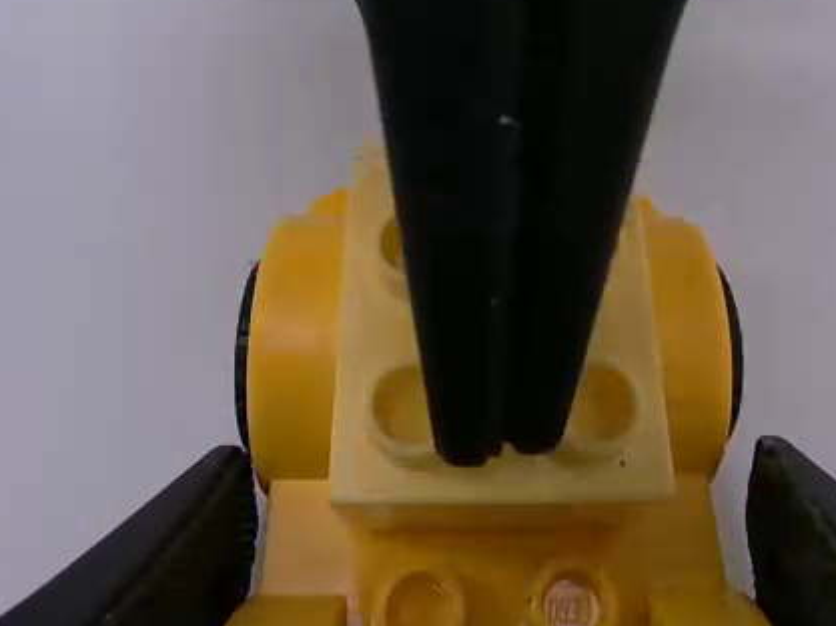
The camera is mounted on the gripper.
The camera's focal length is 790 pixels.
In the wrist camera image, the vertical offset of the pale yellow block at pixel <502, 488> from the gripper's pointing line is 1.8 cm up.
